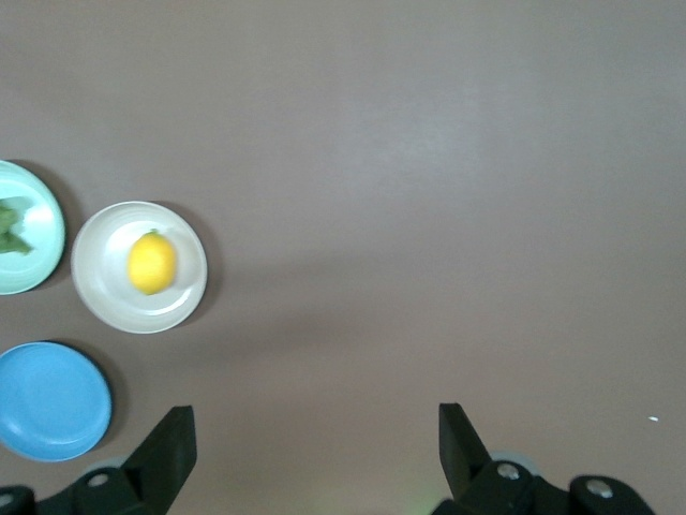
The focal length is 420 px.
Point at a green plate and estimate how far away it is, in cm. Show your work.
Pixel: (39, 225)
Edge pixels: (32, 174), (32, 287)
Size in the image = 287 - 174 = 113 px
True size ≈ 16.9 cm
Depth = focal length * true size / size in the image = 420 * 16.9 / 113 = 62.8 cm
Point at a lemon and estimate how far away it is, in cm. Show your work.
Pixel: (151, 265)
Edge pixels: (132, 284), (171, 245)
Size in the image = sqrt((171 - 132)^2 + (284 - 245)^2) = 55 px
True size ≈ 7.4 cm
Depth = focal length * true size / size in the image = 420 * 7.4 / 55 = 56.5 cm
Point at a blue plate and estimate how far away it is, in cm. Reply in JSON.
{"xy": [56, 401], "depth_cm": 66.2}
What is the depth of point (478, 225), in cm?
61.0
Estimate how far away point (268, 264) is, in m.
0.63
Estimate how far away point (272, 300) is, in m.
0.64
